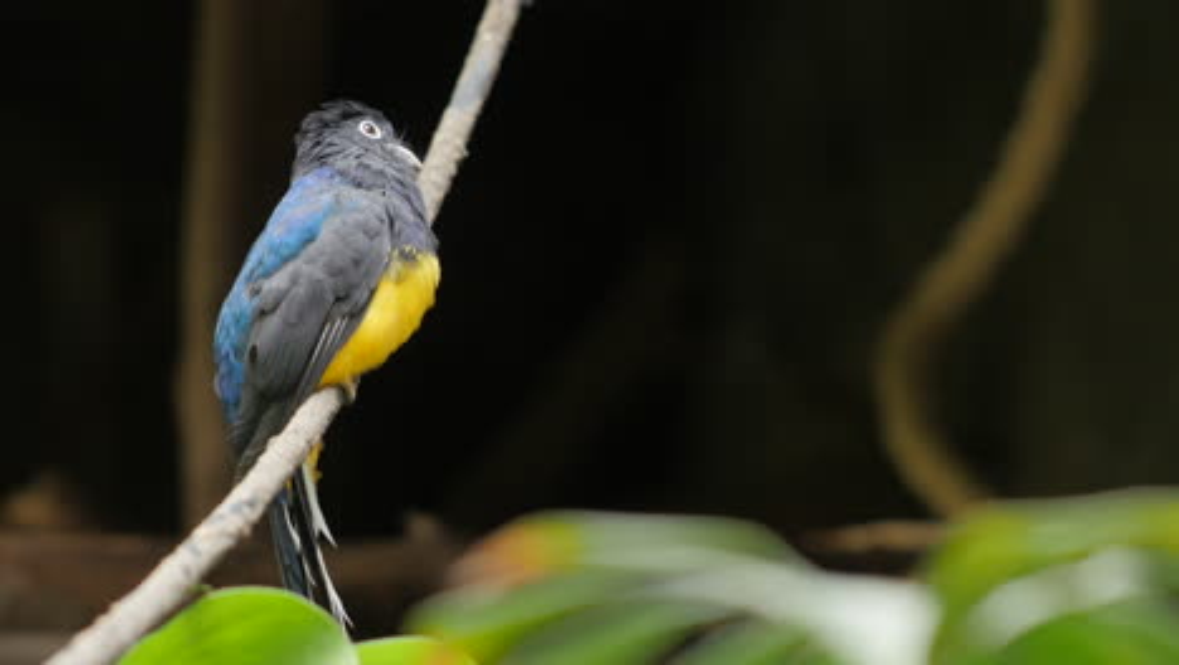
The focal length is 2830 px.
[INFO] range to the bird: 45.1 inches.
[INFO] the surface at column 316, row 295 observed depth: 45.2 inches.
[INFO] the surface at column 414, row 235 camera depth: 47.0 inches.
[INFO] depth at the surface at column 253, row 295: 45.2 inches.
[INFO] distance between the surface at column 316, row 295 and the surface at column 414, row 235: 2.5 inches.
